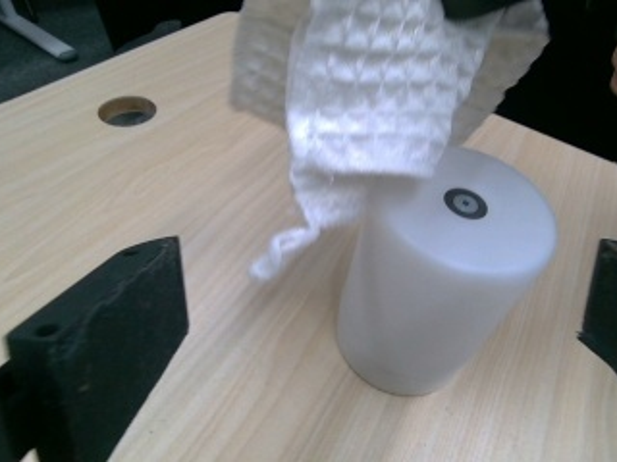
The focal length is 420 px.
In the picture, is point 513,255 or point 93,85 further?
point 93,85

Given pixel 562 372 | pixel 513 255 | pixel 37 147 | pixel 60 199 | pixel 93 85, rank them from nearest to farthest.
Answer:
pixel 513 255, pixel 562 372, pixel 60 199, pixel 37 147, pixel 93 85

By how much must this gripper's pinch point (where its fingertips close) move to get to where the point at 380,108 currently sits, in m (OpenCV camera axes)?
(0.006, -0.052, 0.037)

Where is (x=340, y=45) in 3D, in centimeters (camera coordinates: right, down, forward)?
(1.1, -6.2, 13.8)

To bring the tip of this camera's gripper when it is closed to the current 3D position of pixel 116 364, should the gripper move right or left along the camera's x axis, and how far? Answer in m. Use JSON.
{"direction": "left", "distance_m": 0.051}

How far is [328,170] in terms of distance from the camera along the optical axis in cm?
14.9

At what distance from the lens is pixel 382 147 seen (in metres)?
0.150

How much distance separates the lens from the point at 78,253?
11.57 inches

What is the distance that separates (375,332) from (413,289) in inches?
1.81

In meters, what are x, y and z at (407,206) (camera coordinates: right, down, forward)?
(0.042, -0.010, 0.171)

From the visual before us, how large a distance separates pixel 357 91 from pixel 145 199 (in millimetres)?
234

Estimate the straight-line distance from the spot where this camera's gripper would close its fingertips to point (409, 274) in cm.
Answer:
6.0

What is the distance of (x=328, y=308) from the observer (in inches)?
10.92

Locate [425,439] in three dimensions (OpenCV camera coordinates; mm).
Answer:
(65, 116, 226)

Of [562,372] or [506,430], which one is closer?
[506,430]

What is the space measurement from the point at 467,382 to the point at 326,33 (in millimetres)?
215

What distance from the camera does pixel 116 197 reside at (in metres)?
0.330

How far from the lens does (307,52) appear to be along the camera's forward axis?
13.7 centimetres

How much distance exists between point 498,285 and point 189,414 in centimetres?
17.2

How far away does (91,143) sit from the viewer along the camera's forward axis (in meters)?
0.370

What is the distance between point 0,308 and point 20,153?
15.0 centimetres

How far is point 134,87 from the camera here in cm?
43.1

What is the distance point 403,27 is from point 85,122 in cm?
33.8

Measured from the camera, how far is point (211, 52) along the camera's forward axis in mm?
492

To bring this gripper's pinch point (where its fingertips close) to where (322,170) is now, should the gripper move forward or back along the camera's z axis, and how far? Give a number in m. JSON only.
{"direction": "forward", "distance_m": 0.037}

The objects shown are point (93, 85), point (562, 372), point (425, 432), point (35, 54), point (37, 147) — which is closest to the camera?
point (425, 432)
